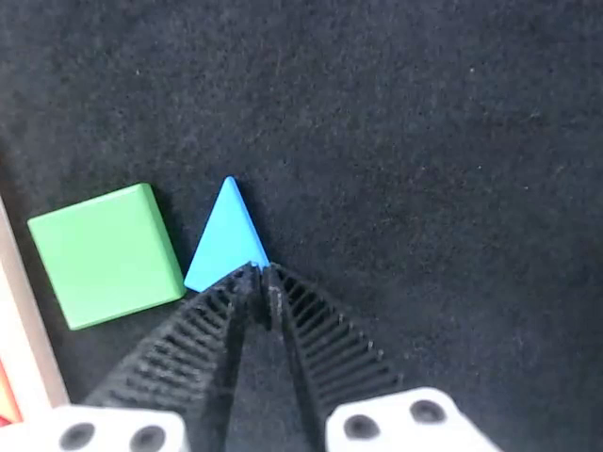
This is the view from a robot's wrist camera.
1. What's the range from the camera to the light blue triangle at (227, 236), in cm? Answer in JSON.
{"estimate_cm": 12.7}
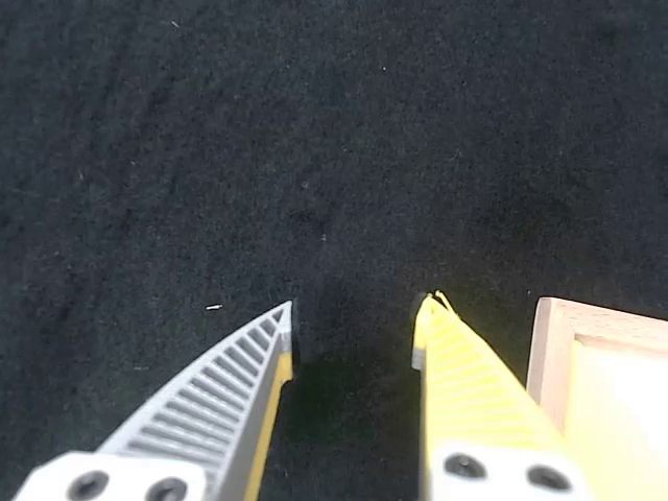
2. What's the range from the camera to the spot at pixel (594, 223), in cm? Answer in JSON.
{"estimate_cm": 16.6}
